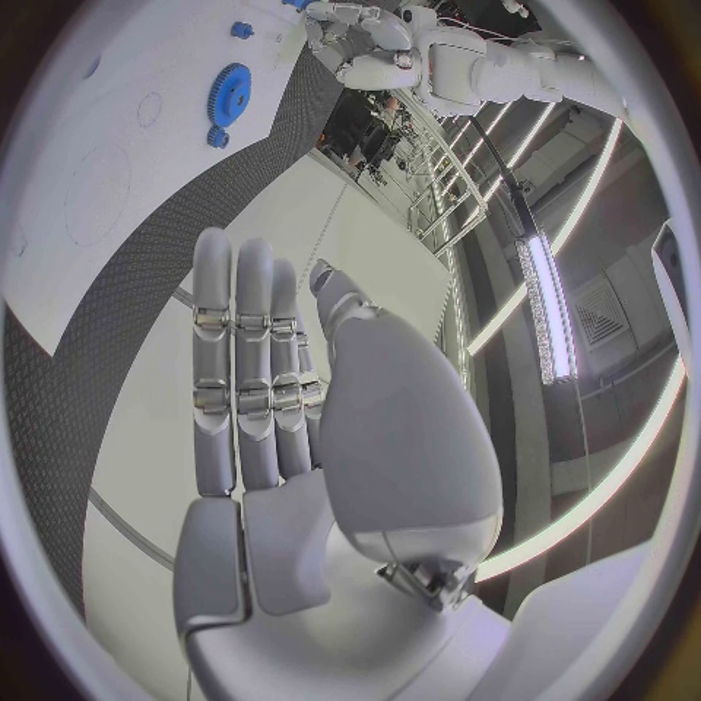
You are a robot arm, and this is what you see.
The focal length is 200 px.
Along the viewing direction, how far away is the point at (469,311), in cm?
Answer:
235.4 cm
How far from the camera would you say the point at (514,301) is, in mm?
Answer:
1281 mm
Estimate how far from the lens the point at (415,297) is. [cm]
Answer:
129.4 cm
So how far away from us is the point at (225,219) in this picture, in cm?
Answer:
30.5 cm
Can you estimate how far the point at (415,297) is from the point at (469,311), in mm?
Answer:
1620 mm
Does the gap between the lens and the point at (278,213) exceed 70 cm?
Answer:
yes
